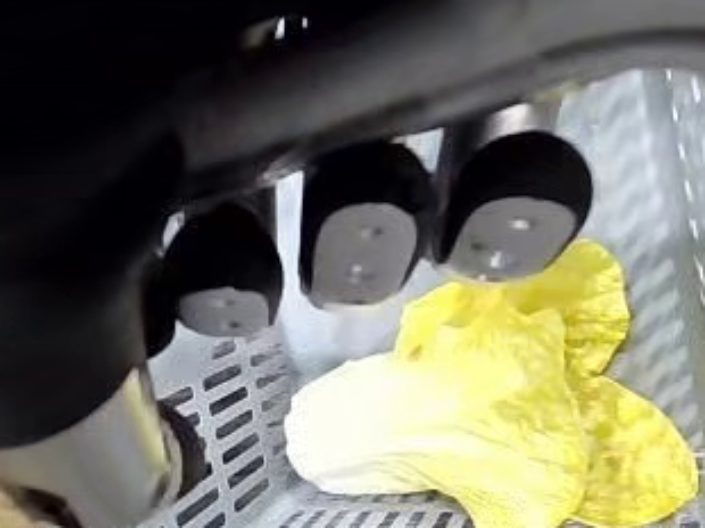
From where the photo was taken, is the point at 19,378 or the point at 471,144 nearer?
the point at 19,378

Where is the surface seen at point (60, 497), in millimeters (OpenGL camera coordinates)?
(-37, -30, -81)

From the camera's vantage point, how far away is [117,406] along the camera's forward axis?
2.97 inches

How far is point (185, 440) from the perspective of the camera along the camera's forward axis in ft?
0.403

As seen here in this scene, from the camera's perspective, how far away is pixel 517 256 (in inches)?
4.43

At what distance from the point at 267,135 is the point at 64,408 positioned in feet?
0.119

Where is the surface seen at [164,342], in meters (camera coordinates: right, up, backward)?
(-0.033, -0.014, -0.117)

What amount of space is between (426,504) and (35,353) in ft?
1.078

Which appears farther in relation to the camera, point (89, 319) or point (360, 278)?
point (360, 278)

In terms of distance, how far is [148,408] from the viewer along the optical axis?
3.32 inches

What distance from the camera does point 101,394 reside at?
7.2 cm

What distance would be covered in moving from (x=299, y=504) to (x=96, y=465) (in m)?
0.334

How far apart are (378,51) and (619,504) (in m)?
0.298

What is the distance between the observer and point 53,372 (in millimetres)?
65

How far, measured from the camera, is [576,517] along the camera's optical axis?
31.7cm

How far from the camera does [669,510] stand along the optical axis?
30.5 cm

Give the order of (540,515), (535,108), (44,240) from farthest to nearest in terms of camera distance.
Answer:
1. (540,515)
2. (535,108)
3. (44,240)

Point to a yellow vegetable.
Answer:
(510, 401)
